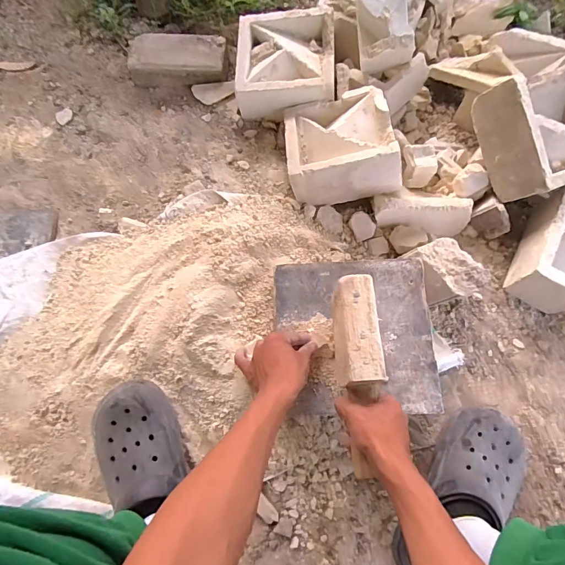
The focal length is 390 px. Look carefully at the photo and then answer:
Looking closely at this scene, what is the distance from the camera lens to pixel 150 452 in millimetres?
516

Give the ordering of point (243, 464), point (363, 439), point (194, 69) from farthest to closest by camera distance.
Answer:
1. point (194, 69)
2. point (363, 439)
3. point (243, 464)

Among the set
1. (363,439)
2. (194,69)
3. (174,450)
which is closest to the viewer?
(363,439)

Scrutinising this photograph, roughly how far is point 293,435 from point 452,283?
1.160 feet

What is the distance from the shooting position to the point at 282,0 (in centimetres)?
95.8

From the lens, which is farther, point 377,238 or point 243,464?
point 377,238

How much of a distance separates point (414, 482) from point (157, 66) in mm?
902

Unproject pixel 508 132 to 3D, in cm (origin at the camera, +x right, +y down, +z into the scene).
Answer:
(39.1, -25.9, 67.9)

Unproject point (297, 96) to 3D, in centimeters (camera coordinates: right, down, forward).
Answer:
(2.9, -36.8, 77.5)

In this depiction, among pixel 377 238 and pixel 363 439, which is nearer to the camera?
pixel 363 439

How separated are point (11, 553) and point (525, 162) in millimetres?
808

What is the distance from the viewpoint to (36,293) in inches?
27.22

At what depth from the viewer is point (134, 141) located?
828mm

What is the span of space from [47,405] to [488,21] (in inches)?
47.25

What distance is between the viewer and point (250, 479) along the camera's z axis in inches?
14.03

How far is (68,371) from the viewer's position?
0.613 metres

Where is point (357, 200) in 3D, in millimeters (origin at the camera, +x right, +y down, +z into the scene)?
(148, -162, 776)

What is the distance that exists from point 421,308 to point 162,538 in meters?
0.476

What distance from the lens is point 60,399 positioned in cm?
59.9

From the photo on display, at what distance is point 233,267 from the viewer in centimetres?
65.2

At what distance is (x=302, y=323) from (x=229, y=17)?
750 millimetres

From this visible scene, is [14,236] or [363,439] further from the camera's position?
[14,236]

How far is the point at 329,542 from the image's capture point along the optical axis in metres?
0.577
